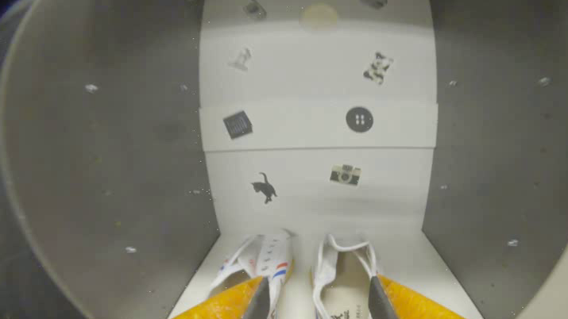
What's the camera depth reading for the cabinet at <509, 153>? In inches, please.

About 6.6 inches

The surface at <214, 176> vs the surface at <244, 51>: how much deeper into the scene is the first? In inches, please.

About 2.1 inches

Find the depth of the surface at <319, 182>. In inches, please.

About 15.0 inches

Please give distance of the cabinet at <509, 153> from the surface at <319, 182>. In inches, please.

About 10.4 inches

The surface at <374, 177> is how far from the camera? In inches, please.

About 14.4 inches

